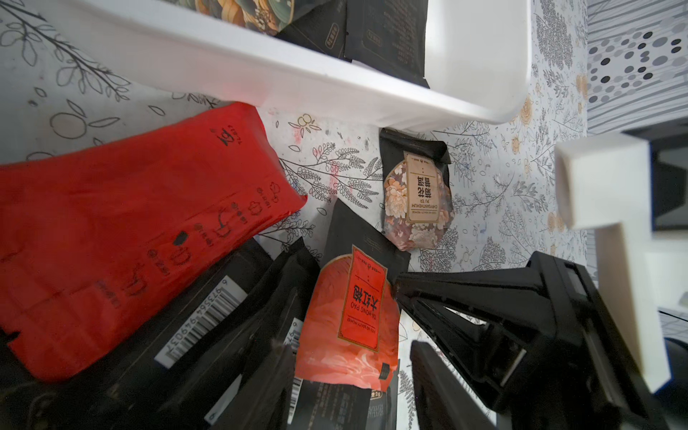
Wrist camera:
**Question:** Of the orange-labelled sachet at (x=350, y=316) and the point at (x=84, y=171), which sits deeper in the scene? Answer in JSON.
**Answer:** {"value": "orange-labelled sachet at (x=350, y=316)"}

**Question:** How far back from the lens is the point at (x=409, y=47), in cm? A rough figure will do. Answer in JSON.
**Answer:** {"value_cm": 17}

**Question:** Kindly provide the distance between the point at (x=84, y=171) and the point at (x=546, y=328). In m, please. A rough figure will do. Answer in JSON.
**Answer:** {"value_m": 0.18}

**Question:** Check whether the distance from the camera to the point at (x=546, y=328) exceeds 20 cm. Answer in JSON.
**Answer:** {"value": false}

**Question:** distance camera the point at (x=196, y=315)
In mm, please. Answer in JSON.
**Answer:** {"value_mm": 93}

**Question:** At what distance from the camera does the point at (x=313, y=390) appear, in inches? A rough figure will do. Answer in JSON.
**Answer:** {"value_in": 4}

